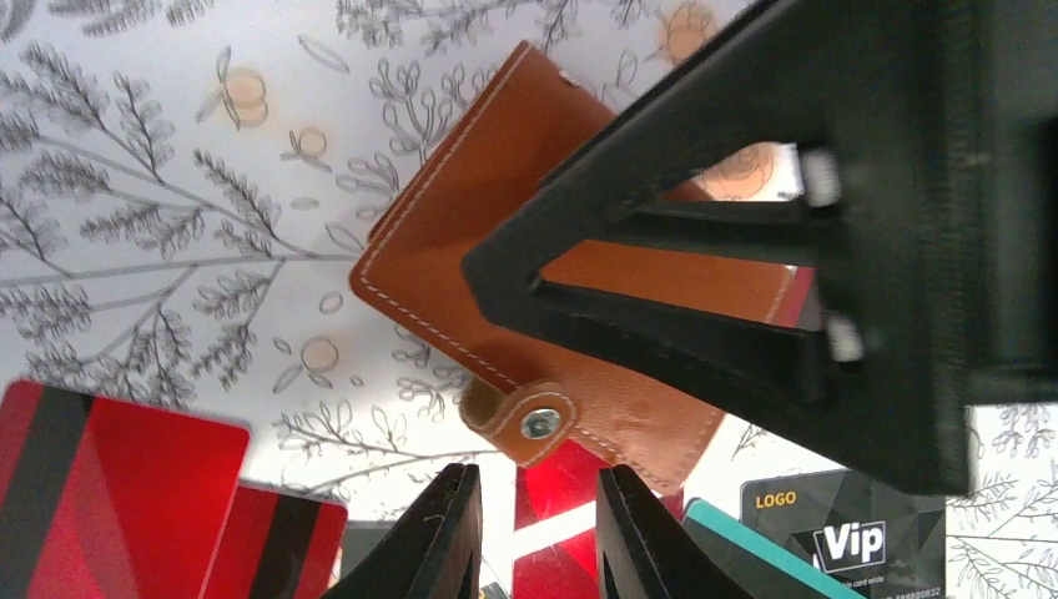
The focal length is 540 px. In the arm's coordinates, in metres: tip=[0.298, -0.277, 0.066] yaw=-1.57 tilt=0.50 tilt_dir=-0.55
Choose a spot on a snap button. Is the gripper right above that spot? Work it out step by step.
Snap button: at (542, 421)
Where the gripper would land: (502, 441)
Gap right in the image ≈ 0.010 m
Gap up in the image ≈ 0.004 m
Image right, in the arm's axes = (cos(yaw), sin(yaw)) = (cos(-1.57), sin(-1.57)) = (0.001, -1.000)
Image up, in the arm's axes = (-sin(yaw), cos(yaw)) = (1.000, 0.001)
Move = gap right × image right + gap up × image up = 0.010 × (0.001, -1.000) + 0.004 × (1.000, 0.001) = (0.004, -0.010) m
Target = tip + move = (0.298, -0.277) + (0.004, -0.010) = (0.302, -0.287) m
Length of the move = √(0.004² + (-0.010)²) = 0.011 m
Lined up (within 0.02 m)? 0.011 < 0.02, so yes
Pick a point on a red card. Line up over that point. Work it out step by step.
Red card: at (285, 529)
Where the gripper would land: (502, 441)
Gap right in the image ≈ -0.053 m
Gap up in the image ≈ -0.025 m
Image right, in the arm's axes = (cos(yaw), sin(yaw)) = (cos(-1.57), sin(-1.57)) = (0.001, -1.000)
Image up, in the arm's axes = (-sin(yaw), cos(yaw)) = (1.000, 0.001)
Move = gap right × image right + gap up × image up = -0.053 × (0.001, -1.000) + (-0.025) × (1.000, 0.001) = (-0.025, 0.053) m
Target = tip + move = (0.298, -0.277) + (-0.025, 0.053) = (0.273, -0.224) m
Length of the move = √((-0.025)² + 0.053²) = 0.059 m
Lined up already (within 0.02 m)? 0.059 ≥ 0.02, so no
